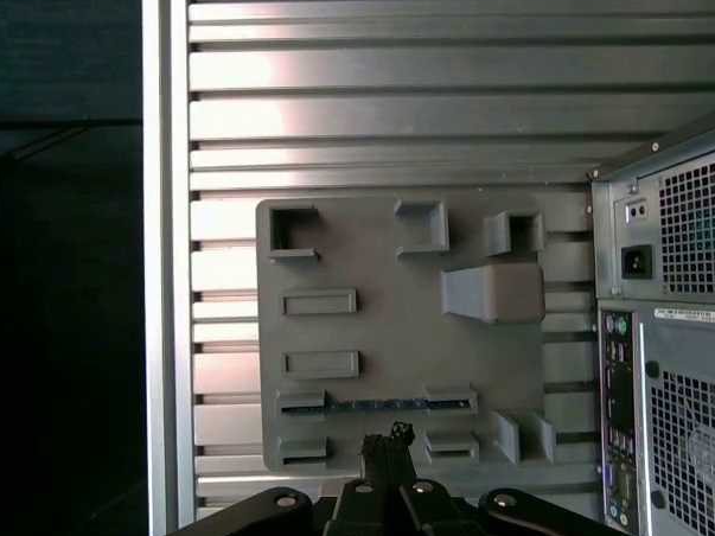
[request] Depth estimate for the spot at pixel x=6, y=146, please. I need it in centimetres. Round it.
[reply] 116 centimetres
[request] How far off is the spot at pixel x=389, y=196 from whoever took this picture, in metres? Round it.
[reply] 0.37 metres
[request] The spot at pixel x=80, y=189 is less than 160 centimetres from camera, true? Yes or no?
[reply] yes
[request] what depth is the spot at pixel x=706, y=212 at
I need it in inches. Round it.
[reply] 11 inches
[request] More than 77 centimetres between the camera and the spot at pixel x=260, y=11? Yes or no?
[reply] no
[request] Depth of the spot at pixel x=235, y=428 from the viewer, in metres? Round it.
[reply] 0.36 metres
